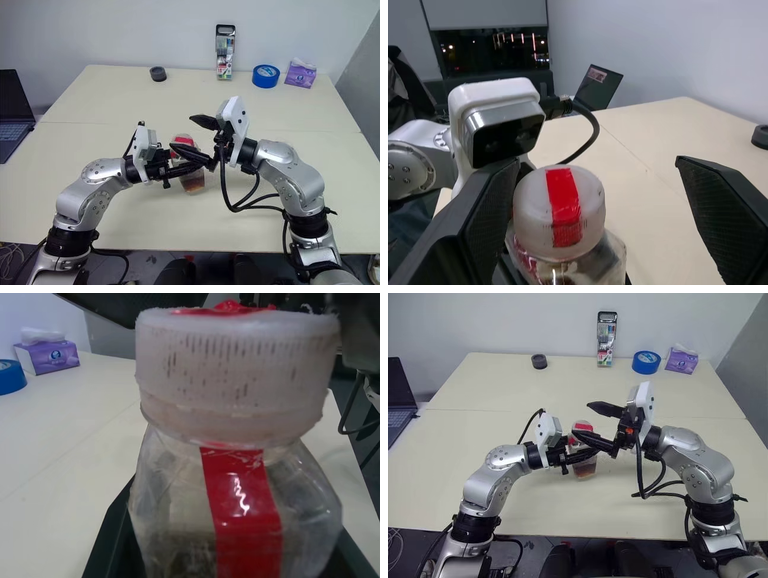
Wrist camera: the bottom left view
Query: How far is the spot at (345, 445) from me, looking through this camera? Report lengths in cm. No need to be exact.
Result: About 36 centimeters.
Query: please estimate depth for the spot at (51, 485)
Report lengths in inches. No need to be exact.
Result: Depth: 11 inches.
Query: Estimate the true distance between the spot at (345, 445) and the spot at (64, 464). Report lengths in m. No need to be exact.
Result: That's roughly 0.41 meters.
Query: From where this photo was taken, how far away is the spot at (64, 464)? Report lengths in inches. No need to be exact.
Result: Roughly 13 inches.
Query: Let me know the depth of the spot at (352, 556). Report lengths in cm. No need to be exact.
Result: About 6 centimeters.
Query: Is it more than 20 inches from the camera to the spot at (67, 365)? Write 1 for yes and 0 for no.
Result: 1
